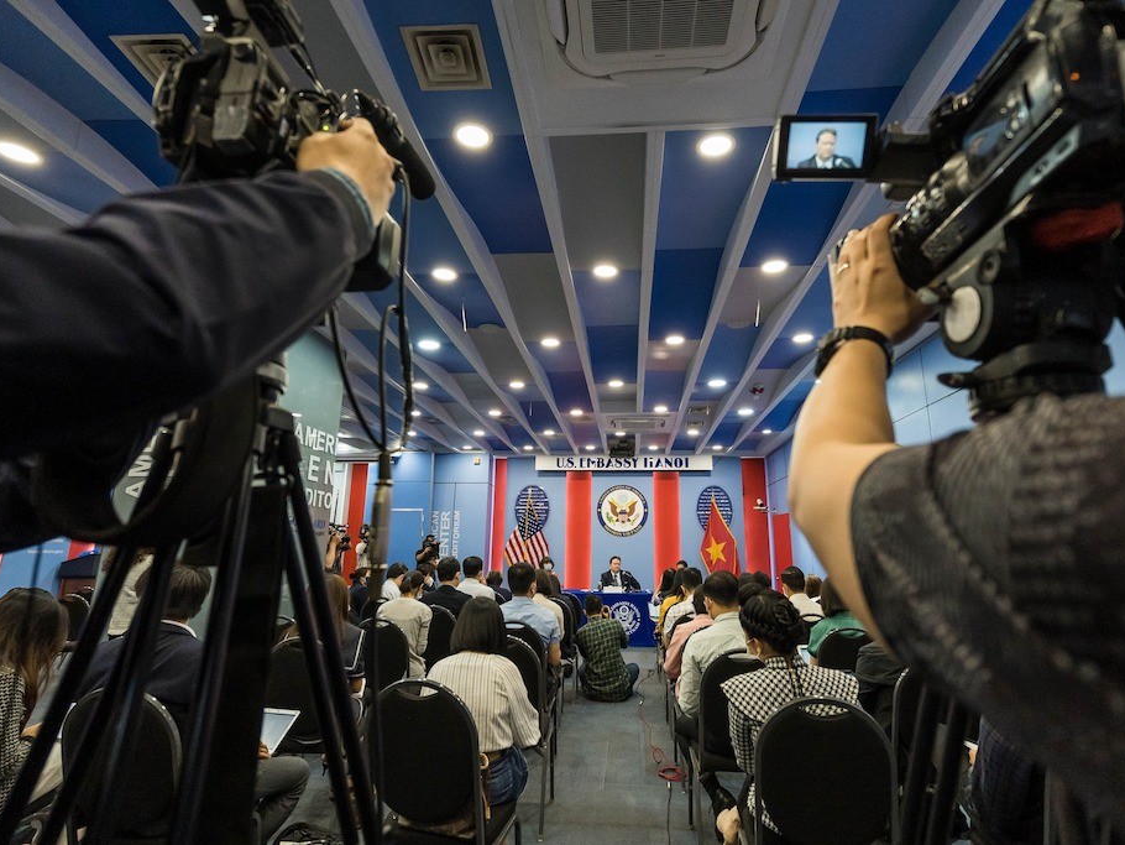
closer one (the chair backrest seen at x=424, y=752, the black chair seen at x=543, y=709) - The chair backrest.
camera range to the spot at pixel x=266, y=546 - 92 cm.
the spot at pixel x=202, y=505 compared to the spot at pixel x=430, y=9, nearer - The spot at pixel x=202, y=505.
range to the seated audience member seen at x=491, y=694 - 243 cm.
the spot at pixel x=967, y=549 depth (from camera) - 62 cm.
